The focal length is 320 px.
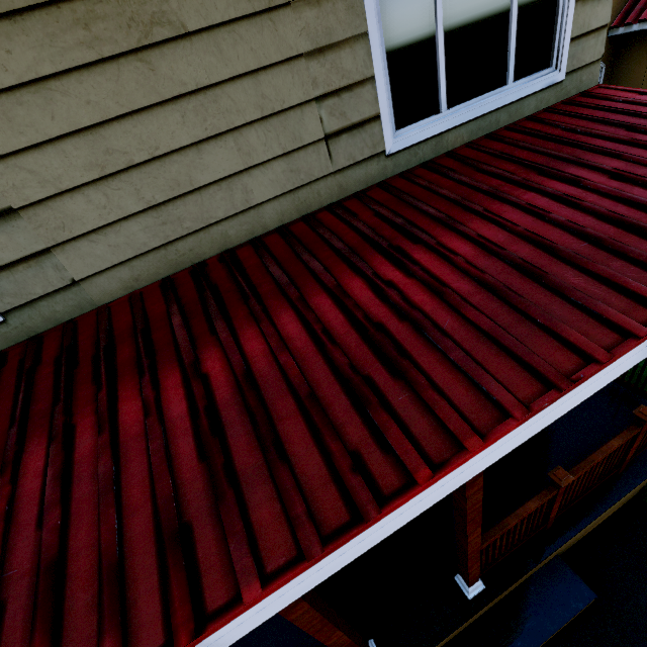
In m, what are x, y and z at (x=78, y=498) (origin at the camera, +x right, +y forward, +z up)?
(-1.08, 1.42, -0.77)

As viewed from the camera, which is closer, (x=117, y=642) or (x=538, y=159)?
(x=117, y=642)

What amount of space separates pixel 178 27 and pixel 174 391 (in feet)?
6.65

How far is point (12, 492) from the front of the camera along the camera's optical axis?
4.90 feet

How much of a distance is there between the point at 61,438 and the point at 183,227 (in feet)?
4.80

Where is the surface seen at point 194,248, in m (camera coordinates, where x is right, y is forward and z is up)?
(-0.96, 2.40, 0.56)

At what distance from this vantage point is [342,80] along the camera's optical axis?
2281 millimetres

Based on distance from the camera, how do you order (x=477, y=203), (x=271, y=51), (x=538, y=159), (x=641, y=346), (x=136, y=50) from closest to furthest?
(x=641, y=346)
(x=136, y=50)
(x=271, y=51)
(x=477, y=203)
(x=538, y=159)

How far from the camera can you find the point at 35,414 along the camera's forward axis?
1774 millimetres

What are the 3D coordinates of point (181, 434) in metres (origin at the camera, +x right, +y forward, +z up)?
(-0.68, 1.54, -0.53)

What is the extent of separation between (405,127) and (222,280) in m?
1.95

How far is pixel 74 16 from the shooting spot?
1651mm

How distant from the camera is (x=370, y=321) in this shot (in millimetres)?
1751

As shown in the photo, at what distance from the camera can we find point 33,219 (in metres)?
1.95

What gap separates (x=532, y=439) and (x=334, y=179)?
13.4ft

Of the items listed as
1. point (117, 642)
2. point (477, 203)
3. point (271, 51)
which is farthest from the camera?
point (477, 203)

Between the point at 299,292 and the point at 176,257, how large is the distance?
1036 millimetres

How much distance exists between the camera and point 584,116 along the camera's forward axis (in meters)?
2.84

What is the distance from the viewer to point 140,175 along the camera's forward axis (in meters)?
2.07

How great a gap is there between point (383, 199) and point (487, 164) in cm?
92

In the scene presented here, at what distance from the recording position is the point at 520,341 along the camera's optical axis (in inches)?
60.5

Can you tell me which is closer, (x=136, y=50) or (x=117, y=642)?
(x=117, y=642)

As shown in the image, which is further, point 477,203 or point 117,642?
point 477,203
